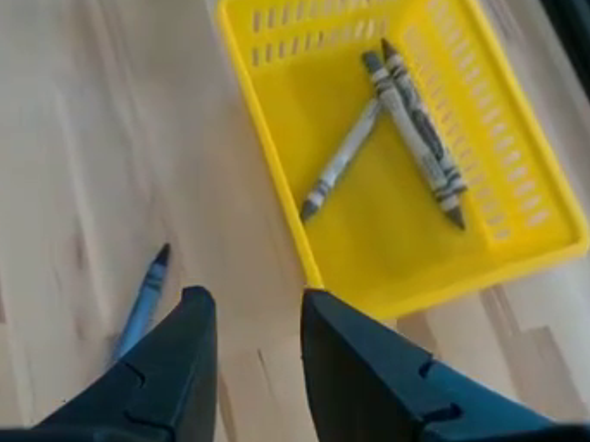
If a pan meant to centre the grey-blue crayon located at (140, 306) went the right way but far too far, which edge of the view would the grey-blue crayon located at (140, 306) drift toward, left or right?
Right
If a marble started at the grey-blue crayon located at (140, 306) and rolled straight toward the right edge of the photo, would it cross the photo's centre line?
Yes
